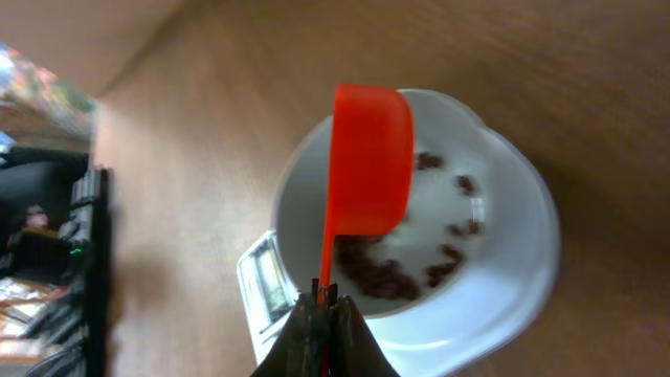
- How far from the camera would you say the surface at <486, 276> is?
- around 16.5 cm
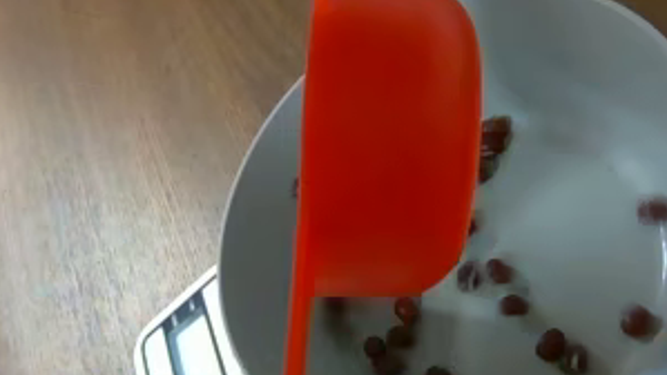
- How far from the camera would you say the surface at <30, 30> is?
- around 51.0 cm
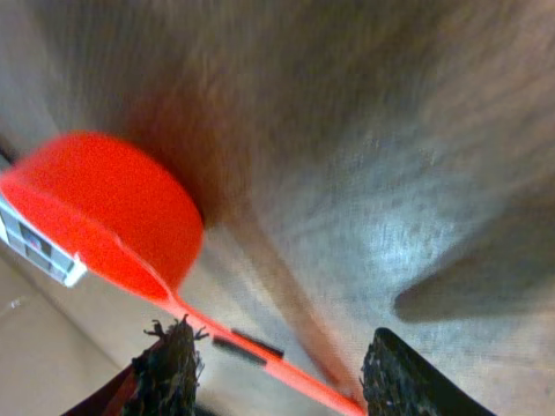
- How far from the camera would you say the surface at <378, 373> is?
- around 8.6 cm
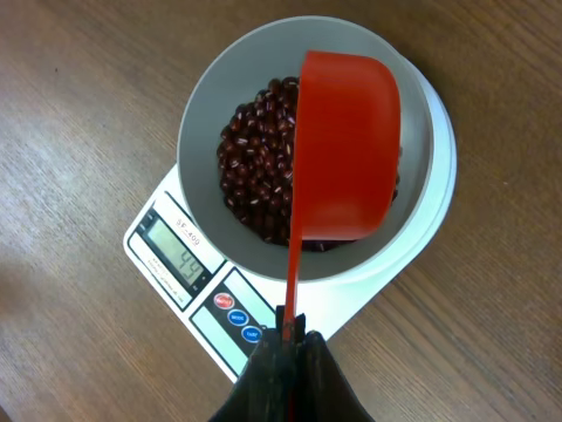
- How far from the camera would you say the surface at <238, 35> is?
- around 27.4 cm
